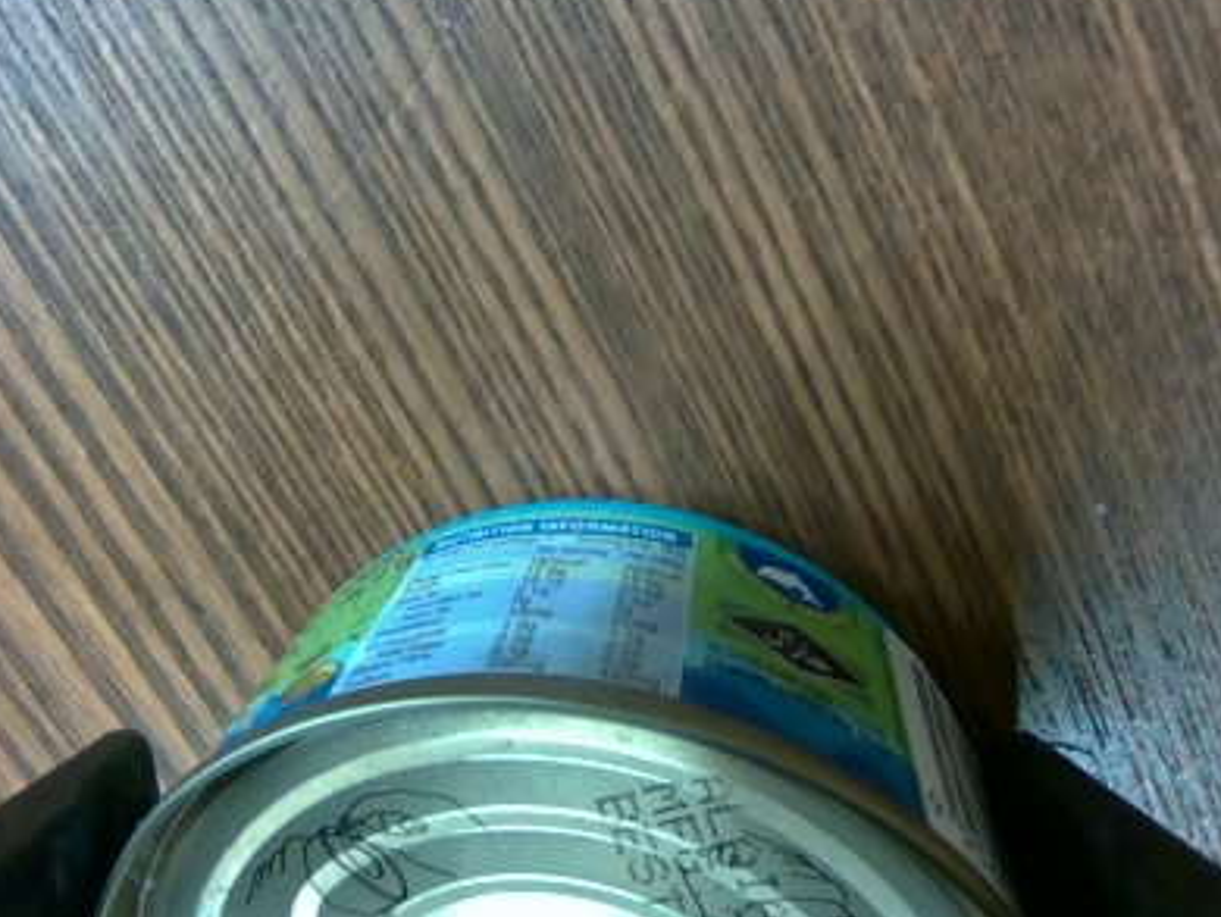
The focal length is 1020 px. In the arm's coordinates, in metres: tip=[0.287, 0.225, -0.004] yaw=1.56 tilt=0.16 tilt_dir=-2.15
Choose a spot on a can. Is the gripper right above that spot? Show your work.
Can: pixel (593, 762)
Where the gripper would land: (571, 785)
Offset right in the picture ~ 0.005 m
Offset up in the picture ~ 0.019 m
Picture right, in the arm's axes = (cos(yaw), sin(yaw)) = (cos(1.56), sin(1.56)) = (0.011, 1.000)
Picture up, in the arm's axes = (-sin(yaw), cos(yaw)) = (-1.000, 0.011)
Move = offset right * picture right + offset up * picture up = 0.005 * (0.011, 1.000) + 0.019 * (-1.000, 0.011) = (-0.019, 0.005) m
Target = tip + move = (0.287, 0.225) + (-0.019, 0.005) = (0.268, 0.230) m
Length of the move = sqrt((-0.019)**2 + 0.005**2) = 0.01965 m
Lined up (within 0.02 m)? 0.01965 < 0.02, so yes
